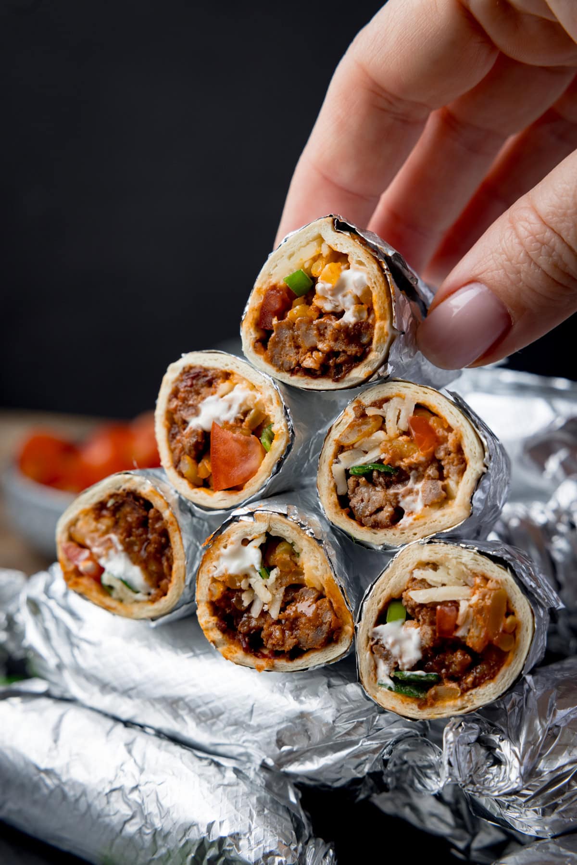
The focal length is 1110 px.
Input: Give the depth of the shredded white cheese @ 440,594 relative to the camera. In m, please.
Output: Approx. 0.208 meters
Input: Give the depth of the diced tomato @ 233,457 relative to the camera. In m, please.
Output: Approx. 0.226 meters
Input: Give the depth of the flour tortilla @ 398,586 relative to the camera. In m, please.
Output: Approx. 0.212 meters
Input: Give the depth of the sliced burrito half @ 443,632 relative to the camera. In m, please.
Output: Approx. 0.209 meters
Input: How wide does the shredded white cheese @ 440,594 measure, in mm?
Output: Approx. 3 millimeters
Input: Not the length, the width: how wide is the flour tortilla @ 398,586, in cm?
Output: Approx. 3.3 centimeters
